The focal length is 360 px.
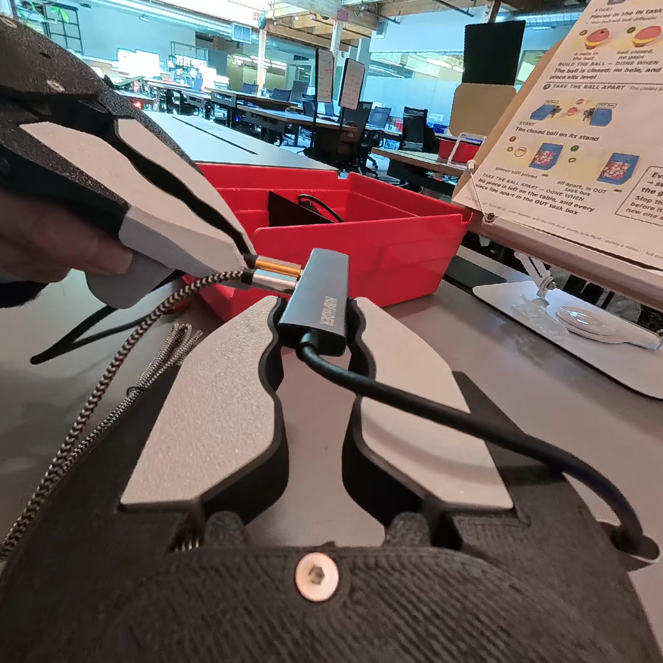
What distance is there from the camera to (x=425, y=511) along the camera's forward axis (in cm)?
6.5

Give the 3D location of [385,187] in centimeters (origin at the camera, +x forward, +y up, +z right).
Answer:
(48.3, 19.4, 7.1)

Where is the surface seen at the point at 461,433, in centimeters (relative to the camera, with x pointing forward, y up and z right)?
(7.8, -2.1, 2.7)

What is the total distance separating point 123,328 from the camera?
28.2 centimetres

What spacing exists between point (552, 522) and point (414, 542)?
0.024m

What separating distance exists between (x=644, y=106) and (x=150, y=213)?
427 millimetres

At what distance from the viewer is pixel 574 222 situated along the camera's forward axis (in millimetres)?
336

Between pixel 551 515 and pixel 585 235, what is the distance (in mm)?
342

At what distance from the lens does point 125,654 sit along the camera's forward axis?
43 millimetres

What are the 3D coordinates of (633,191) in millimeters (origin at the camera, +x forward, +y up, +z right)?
(318, 120, 257)

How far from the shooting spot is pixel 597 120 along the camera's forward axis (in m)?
0.348

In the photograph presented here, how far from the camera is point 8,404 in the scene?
0.204 m

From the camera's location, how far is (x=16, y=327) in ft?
0.857

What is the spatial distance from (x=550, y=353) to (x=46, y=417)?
1.409 ft

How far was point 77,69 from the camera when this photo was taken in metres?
0.151

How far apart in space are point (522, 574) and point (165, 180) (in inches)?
6.95

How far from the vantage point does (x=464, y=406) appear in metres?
0.084

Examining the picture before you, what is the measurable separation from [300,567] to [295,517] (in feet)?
0.472
